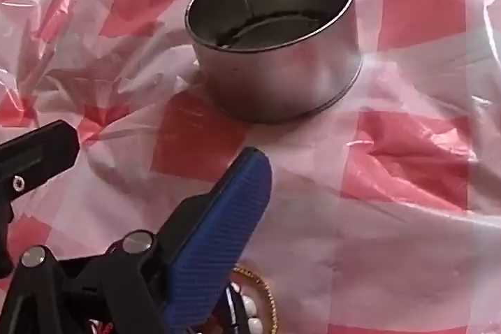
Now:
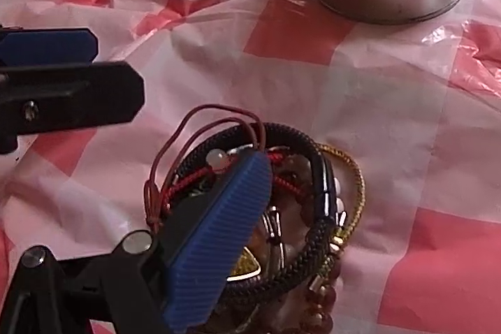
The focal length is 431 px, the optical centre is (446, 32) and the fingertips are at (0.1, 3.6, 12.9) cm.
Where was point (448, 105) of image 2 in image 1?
[342, 217]
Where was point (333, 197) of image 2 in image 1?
[243, 327]
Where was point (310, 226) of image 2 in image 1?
out of view
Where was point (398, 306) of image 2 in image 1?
out of view
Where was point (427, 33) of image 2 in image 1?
[319, 132]
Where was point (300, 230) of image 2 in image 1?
out of view
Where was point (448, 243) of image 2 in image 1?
out of view
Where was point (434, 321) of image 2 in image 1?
out of view
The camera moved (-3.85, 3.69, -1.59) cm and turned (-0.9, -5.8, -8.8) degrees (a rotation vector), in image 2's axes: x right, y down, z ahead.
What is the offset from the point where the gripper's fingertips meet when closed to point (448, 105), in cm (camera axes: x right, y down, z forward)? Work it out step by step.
In image 1: (342, 217)
Lens distortion: too large to triangulate
Estimated depth ≈ 18.8 cm
Right of the camera = (x − centre x) × depth ÷ focal length = (448 − 446) × 18.8 ÷ 431 = 0.1 cm
Down from the camera = (y − centre y) × depth ÷ focal length = (105 − 32) × 18.8 ÷ 431 = 3.2 cm
From the fingertips = (right, down, depth) − fingertips = (0.1, 3.2, 18.8) − (0.1, 3.6, 12.9) = (0.0, -0.4, 5.9) cm
Between the fingers? no
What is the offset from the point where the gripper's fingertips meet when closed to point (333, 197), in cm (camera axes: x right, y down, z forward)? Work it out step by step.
In image 1: (243, 327)
Lens distortion: too large to triangulate
Estimated depth ≈ 14.6 cm
Right of the camera ≈ -4.2 cm
Down from the camera ≈ 6.1 cm
From the fingertips = (right, down, depth) − fingertips = (-4.2, 6.1, 14.6) − (0.1, 3.6, 12.9) = (-4.3, 2.5, 1.7) cm
Between the fingers? no
